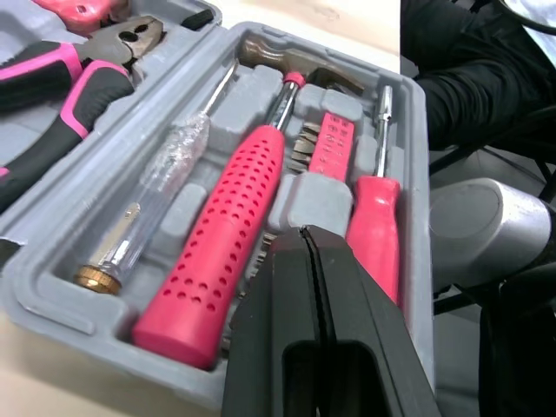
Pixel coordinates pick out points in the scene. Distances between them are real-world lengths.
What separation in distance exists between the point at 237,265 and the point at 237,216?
1.7 centimetres

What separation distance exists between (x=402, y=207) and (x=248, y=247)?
2.70 inches

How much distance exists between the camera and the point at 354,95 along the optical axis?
19.5 centimetres

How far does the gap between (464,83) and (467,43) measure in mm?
137

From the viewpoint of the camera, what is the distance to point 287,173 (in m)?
0.149

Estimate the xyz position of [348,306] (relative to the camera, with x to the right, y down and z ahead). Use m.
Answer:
(0.014, 0.018, 0.061)

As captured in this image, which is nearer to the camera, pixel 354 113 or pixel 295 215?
pixel 295 215

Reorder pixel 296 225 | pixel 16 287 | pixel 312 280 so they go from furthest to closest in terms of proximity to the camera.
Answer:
pixel 296 225 > pixel 16 287 > pixel 312 280

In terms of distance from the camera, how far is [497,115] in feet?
2.243

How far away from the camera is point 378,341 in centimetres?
5.7

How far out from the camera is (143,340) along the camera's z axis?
87 millimetres

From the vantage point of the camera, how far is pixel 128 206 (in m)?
0.115

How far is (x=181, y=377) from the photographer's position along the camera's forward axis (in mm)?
84

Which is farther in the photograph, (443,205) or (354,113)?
(443,205)

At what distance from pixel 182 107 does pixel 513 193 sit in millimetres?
259

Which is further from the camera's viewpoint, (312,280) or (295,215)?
(295,215)

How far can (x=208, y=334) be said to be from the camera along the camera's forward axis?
0.298 ft

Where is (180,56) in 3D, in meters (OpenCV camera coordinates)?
(-0.044, -0.074, 0.164)

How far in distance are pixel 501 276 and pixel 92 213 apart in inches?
11.92

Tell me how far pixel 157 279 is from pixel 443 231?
0.231m

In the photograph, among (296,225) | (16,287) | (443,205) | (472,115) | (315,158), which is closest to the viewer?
(16,287)

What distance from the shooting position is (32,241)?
9.2 cm

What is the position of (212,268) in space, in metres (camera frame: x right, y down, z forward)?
(-0.018, 0.018, 0.103)
